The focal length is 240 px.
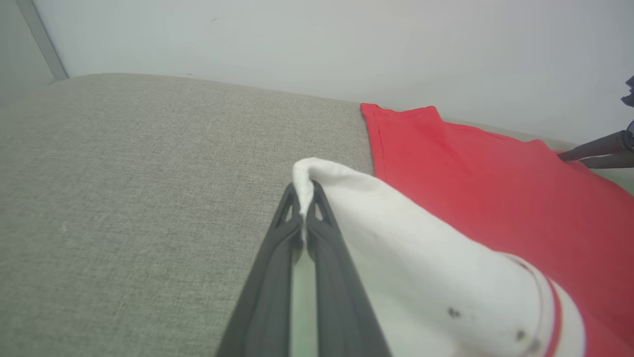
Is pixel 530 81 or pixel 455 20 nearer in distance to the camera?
pixel 455 20

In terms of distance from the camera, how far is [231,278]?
0.465 ft

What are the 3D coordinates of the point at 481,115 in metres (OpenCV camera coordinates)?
(0.378, -0.124, 0.547)

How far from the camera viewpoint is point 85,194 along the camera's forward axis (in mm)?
168

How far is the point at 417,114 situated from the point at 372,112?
6.3 cm

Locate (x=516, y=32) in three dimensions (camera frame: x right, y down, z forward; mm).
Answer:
(374, -254, 434)

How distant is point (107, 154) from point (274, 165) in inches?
5.48

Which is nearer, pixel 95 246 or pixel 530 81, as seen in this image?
pixel 95 246

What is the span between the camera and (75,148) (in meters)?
0.201

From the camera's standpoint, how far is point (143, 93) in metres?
0.292

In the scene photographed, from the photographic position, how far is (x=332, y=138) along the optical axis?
0.264m

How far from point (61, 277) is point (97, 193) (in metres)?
0.063

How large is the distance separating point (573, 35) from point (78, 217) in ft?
2.487

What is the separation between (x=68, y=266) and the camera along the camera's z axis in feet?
0.435

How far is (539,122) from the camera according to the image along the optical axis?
21.75 inches

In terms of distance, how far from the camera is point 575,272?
0.178 m

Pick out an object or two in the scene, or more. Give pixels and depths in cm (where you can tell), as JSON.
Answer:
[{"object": "pale wall", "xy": [297, 39], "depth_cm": 46.1}, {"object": "sleeve", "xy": [421, 257]}, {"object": "garment", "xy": [495, 198], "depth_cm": 22.8}]

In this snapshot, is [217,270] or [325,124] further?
[325,124]
